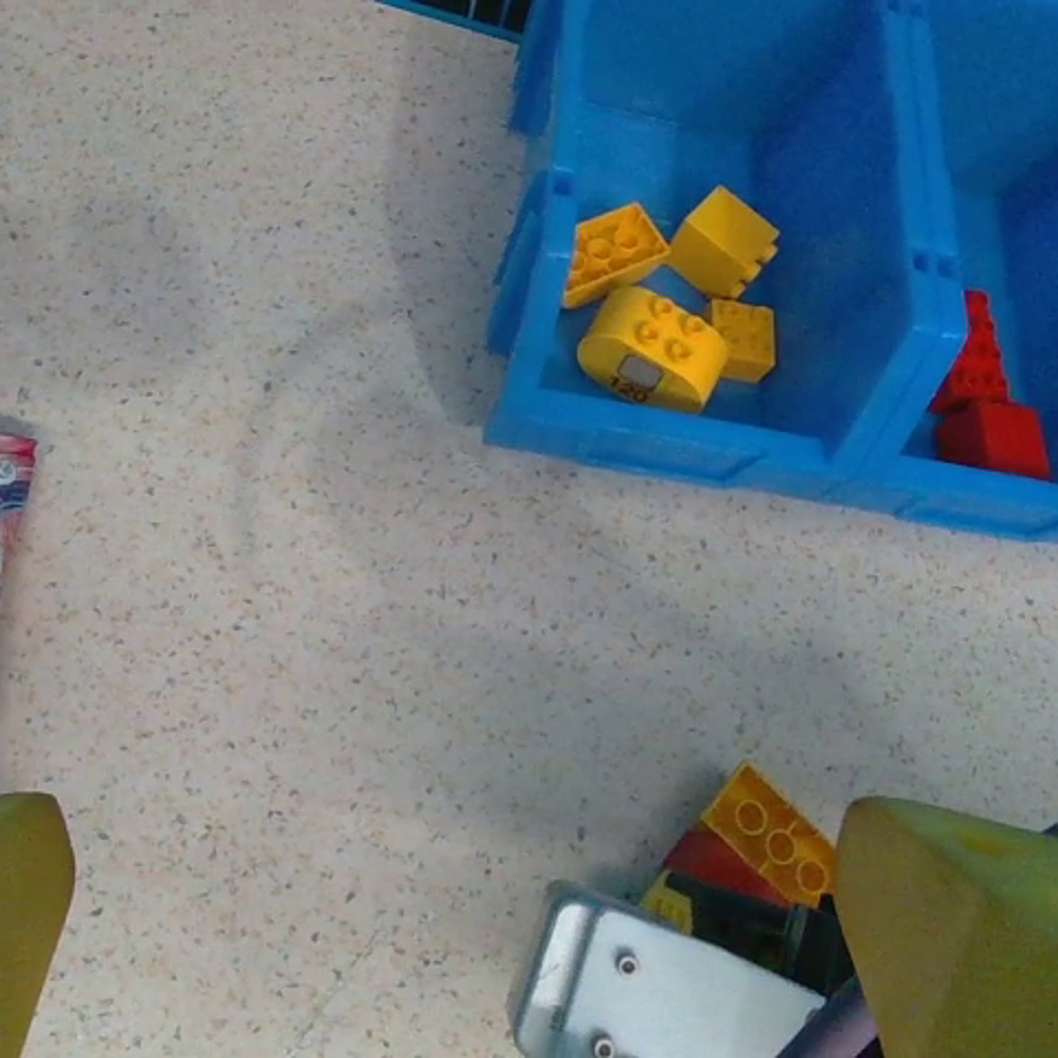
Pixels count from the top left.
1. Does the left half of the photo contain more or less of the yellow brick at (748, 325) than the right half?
Less
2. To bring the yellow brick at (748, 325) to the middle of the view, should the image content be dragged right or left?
Left
